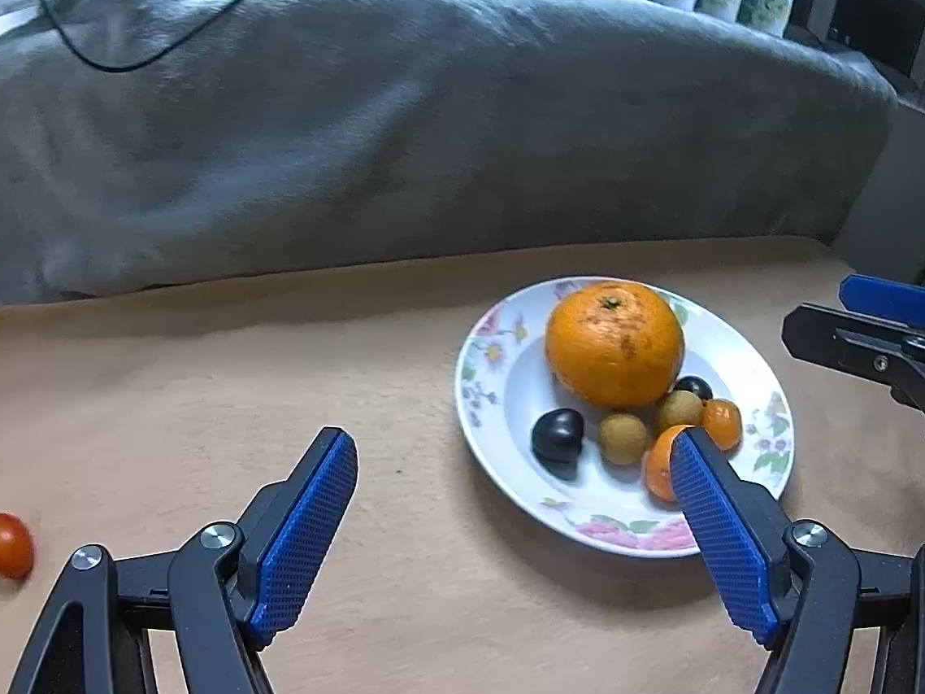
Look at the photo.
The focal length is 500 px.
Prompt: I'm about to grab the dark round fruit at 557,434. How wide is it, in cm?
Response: 2.4 centimetres.

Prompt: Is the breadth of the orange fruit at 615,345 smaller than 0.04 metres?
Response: No.

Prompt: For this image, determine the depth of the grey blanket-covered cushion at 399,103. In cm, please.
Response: 24.3 centimetres.

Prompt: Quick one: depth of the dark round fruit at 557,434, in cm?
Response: 22.7 centimetres.

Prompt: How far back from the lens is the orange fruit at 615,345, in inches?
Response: 9.1 inches.

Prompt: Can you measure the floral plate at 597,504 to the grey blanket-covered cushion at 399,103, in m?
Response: 0.221 metres.

